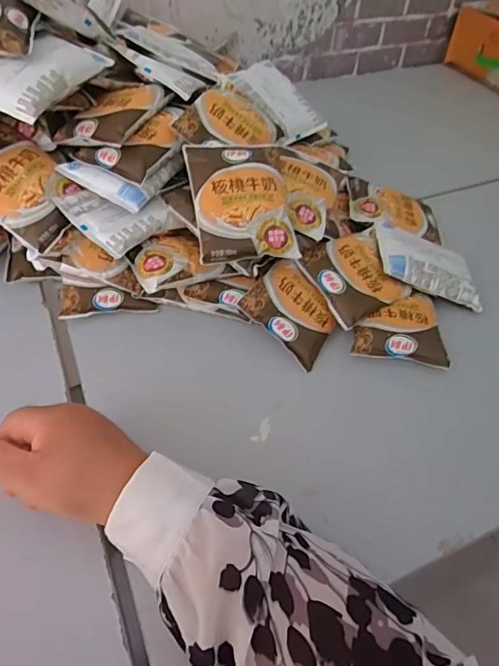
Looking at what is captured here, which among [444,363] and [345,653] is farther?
[444,363]

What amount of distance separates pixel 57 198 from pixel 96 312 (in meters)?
0.119

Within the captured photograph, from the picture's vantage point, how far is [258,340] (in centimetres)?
49.1

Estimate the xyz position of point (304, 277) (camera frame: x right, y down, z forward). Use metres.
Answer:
(0.057, -0.058, 0.492)

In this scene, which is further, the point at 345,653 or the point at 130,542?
the point at 130,542

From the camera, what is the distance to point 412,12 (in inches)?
35.67

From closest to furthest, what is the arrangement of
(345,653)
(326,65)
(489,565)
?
1. (345,653)
2. (326,65)
3. (489,565)

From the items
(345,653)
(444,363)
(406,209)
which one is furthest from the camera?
(406,209)

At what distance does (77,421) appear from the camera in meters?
0.329

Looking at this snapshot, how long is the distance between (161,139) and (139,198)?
6.7cm

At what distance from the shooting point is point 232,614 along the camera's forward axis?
279mm

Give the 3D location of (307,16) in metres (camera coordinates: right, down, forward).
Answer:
(0.102, -0.554, 0.829)

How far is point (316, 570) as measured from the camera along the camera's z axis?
0.290m

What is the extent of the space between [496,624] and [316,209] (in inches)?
67.61

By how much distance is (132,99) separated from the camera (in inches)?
18.81

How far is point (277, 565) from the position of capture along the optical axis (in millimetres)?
287

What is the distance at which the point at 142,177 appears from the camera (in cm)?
46.2

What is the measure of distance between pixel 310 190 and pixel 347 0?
558mm

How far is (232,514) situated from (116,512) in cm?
7.4

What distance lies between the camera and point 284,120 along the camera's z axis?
60.1 cm

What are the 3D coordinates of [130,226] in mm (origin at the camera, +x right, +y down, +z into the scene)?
(-116, -103, 460)

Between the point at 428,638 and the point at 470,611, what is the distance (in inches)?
70.79

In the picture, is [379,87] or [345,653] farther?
[379,87]
